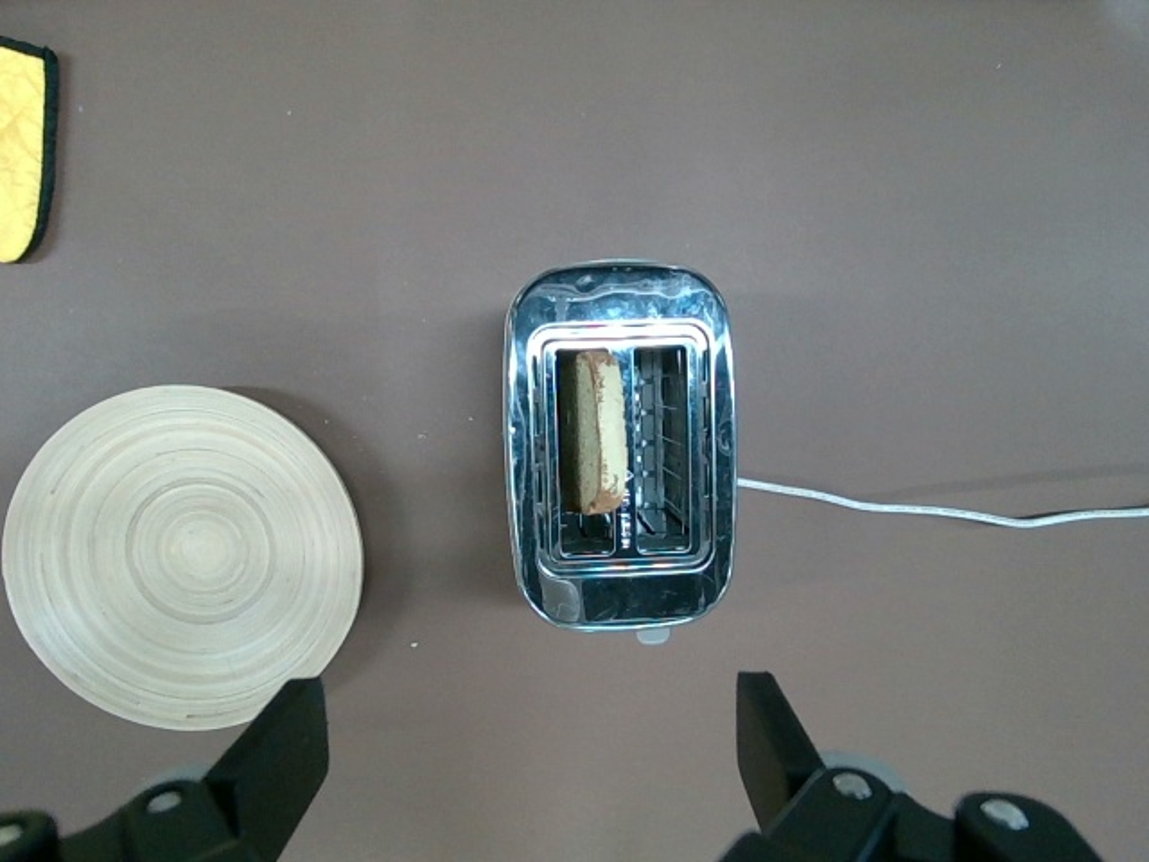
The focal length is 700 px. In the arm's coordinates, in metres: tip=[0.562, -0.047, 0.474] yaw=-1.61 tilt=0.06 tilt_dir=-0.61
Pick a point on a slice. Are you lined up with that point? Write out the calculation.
Slice: pixel (595, 431)
Where the gripper would land: (543, 494)
Error right in the image: about 0.033 m
Error up in the image: about 0.044 m
Image right, in the arm's axes = (cos(yaw), sin(yaw)) = (cos(-1.61), sin(-1.61)) = (-0.039, -0.999)
Image up, in the arm's axes = (-sin(yaw), cos(yaw)) = (0.999, -0.039)
Move = error right * image right + error up * image up = 0.033 * (-0.039, -0.999) + 0.044 * (0.999, -0.039) = (0.043, -0.035) m
Goal = tip + move = (0.562, -0.047) + (0.043, -0.035) = (0.605, -0.082) m
Distance to move = sqrt(0.043^2 + (-0.035)^2) = 0.055 m
Lined up (within 0.02 m)? 0.055 >= 0.02, so no
